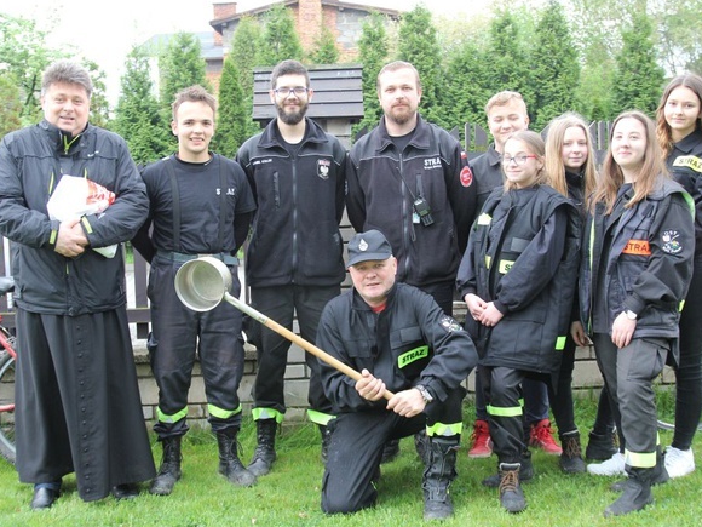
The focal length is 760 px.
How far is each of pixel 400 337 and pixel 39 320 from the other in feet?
6.68

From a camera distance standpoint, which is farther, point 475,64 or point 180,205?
point 475,64

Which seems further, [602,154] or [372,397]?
[602,154]

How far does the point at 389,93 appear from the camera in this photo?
4.79 metres

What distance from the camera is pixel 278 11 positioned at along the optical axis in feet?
64.5

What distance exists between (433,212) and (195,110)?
5.23 ft

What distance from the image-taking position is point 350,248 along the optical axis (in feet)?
13.8

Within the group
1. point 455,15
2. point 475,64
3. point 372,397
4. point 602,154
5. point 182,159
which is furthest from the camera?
point 455,15

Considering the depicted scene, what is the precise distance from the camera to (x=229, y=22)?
30.7 metres

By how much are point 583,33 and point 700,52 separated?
4699 mm

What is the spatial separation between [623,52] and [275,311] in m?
13.1

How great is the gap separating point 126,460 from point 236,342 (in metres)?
0.95

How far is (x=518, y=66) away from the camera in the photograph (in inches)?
676

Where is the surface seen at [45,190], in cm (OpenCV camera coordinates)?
(-171, -41, 424)

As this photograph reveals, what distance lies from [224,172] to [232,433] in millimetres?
1647

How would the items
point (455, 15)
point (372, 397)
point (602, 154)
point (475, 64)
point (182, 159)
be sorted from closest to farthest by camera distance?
point (372, 397) → point (182, 159) → point (602, 154) → point (475, 64) → point (455, 15)

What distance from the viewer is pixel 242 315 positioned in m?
4.83

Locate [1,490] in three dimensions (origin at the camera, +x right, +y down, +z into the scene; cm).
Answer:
(-217, 140, 469)

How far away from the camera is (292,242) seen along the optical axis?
4.89 m

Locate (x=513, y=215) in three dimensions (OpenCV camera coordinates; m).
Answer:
(0.93, -0.28, 4.35)

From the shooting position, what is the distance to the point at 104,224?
4.19 meters

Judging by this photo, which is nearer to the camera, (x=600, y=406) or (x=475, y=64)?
(x=600, y=406)

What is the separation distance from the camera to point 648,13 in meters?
28.7
